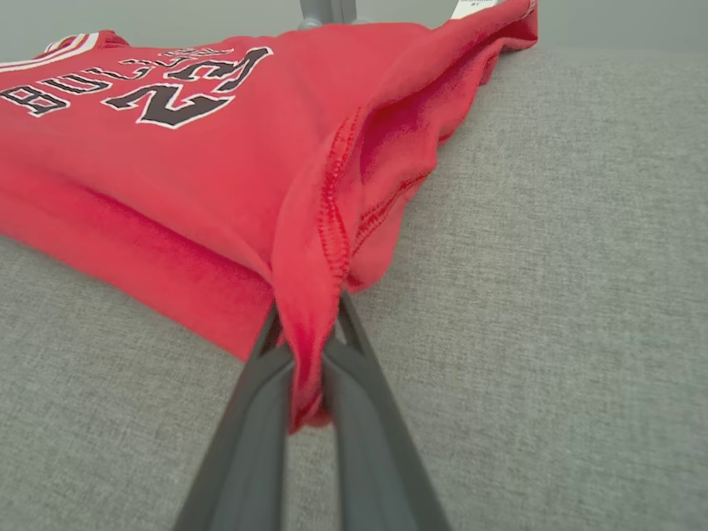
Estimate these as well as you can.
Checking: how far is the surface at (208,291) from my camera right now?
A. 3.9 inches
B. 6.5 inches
B. 6.5 inches
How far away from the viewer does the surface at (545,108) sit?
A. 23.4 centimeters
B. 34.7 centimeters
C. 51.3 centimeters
A. 23.4 centimeters
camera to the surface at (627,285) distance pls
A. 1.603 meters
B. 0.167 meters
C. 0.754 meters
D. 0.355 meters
B. 0.167 meters
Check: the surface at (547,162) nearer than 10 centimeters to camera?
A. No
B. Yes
A. No
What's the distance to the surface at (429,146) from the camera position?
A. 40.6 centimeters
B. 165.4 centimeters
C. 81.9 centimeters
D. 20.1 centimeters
D. 20.1 centimeters
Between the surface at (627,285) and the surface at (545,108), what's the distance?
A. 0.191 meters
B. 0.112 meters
B. 0.112 meters
